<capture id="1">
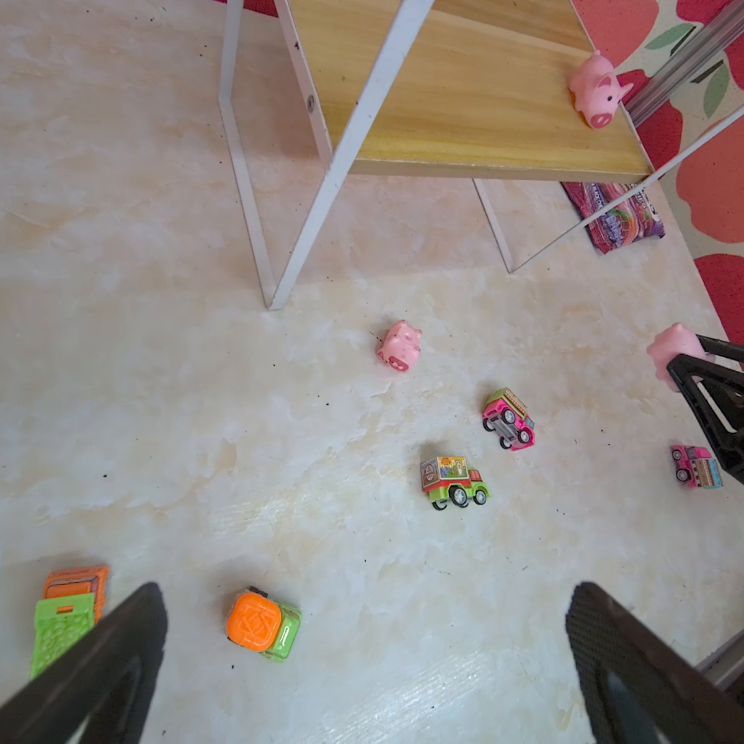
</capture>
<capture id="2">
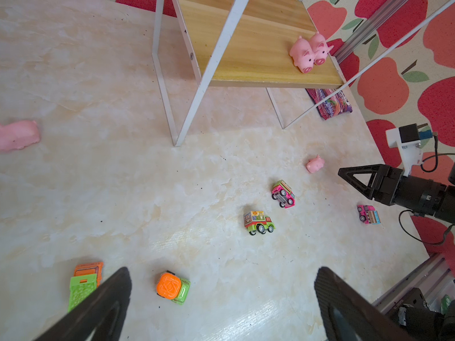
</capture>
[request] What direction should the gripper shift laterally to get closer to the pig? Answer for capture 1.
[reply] right
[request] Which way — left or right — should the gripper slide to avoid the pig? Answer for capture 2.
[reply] right
